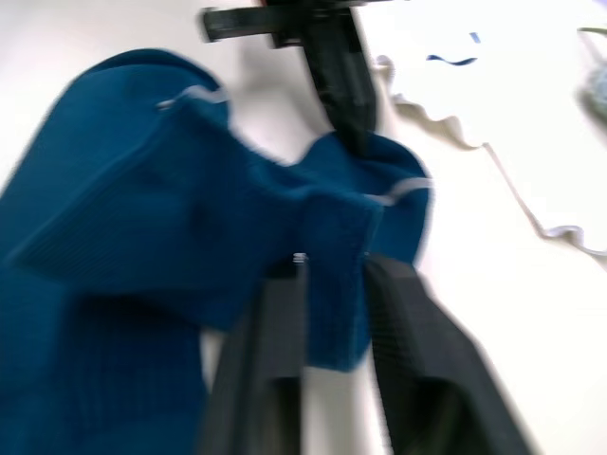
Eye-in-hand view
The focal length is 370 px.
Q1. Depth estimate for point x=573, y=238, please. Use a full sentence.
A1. The depth of point x=573, y=238 is 23.5 cm.

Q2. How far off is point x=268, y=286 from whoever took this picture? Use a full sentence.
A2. Point x=268, y=286 is at a depth of 8.0 cm.

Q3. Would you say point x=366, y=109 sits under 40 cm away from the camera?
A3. yes

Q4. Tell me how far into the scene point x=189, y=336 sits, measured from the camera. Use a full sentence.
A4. Point x=189, y=336 is at a depth of 12.3 cm.

